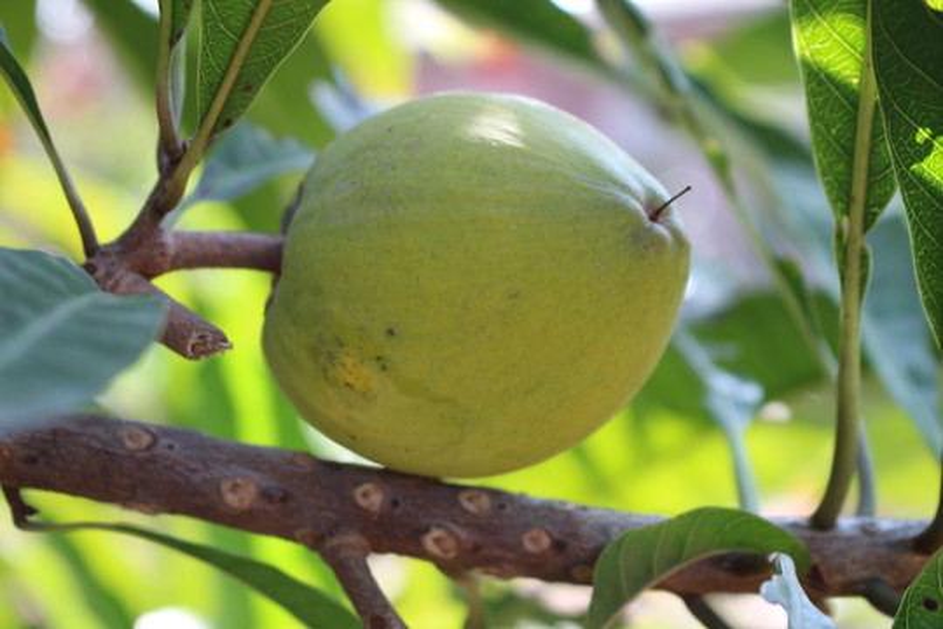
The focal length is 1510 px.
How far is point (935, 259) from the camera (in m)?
0.303
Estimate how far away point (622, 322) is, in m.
0.293
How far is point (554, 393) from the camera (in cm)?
29.6
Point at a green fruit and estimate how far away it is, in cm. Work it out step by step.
Pixel: (474, 285)
Opposite edges: (271, 362), (669, 208)
Size in pixels = √((669 - 271)² + (362 - 208)²) = 427 px
Physical size ≈ 8.3 cm
Distance from the camera = focal length × physical size / size in pixels = 1510 × 8.3 / 427 = 29.4 cm
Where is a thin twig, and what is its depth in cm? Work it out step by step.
Pixel: (177, 320)
Opposite edges: (119, 276), (219, 353)
Size in pixels = √((219 - 119)² + (353 - 276)²) = 126 px
Physical size ≈ 2.3 cm
Distance from the camera = focal length × physical size / size in pixels = 1510 × 2.3 / 126 = 27.6 cm
